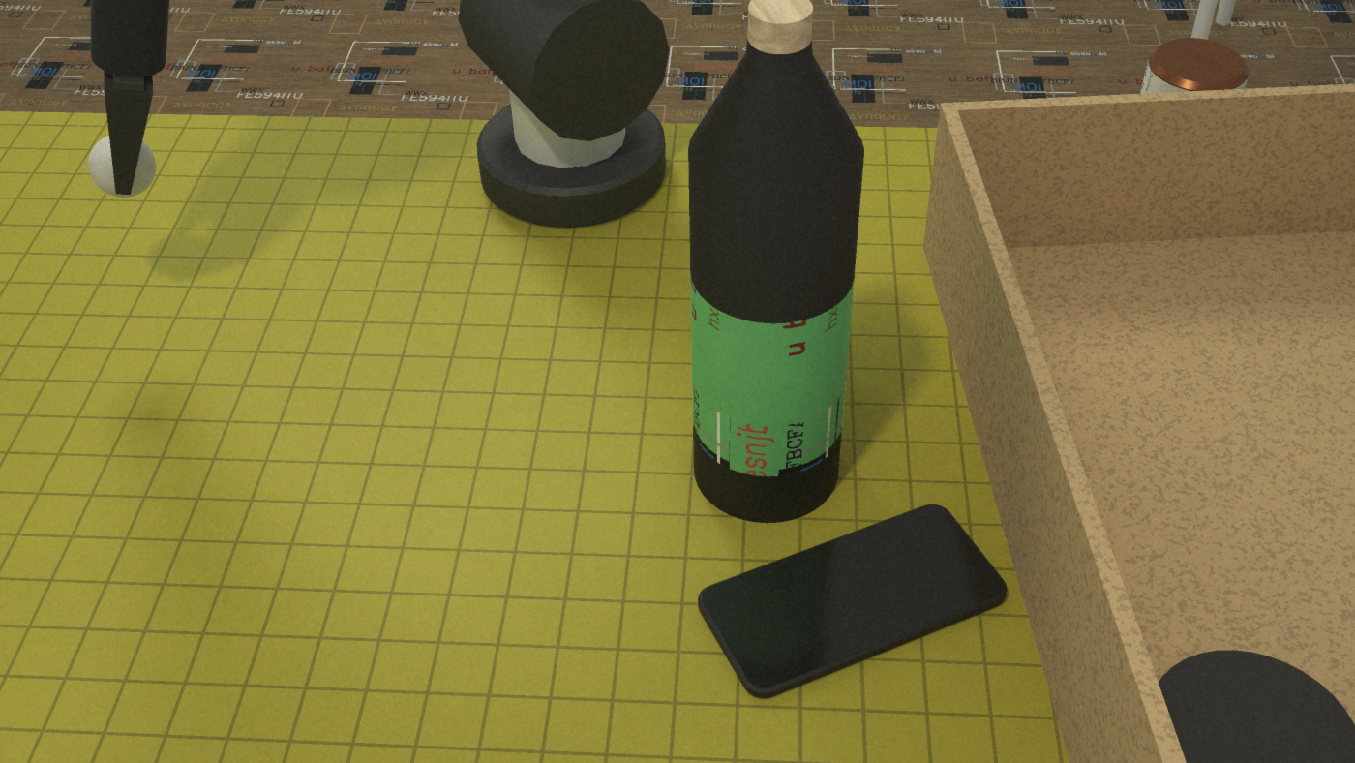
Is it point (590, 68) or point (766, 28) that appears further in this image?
point (590, 68)

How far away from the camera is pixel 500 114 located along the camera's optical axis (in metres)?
1.120

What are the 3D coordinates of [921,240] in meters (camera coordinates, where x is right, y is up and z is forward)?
(0.175, 0.101, 1.054)

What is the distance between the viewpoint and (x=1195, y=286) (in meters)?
1.006

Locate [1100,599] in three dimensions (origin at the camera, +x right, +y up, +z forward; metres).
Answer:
(0.195, -0.101, 0.676)

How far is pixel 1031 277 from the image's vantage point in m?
1.016

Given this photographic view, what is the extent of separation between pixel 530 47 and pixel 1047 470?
0.450 m

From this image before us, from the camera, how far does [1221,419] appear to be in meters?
0.912

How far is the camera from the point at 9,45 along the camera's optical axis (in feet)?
9.682

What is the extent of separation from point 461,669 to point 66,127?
0.652 meters

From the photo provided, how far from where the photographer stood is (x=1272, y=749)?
2.416 ft

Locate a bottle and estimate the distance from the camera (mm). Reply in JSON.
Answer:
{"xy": [772, 274], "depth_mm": 733}

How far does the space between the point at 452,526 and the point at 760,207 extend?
0.947 feet

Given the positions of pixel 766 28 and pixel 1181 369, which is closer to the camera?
pixel 766 28

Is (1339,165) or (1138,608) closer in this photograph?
(1138,608)

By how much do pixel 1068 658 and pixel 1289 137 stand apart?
1.478 feet

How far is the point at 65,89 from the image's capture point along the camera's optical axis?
2.825 m

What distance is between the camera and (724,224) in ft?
2.371
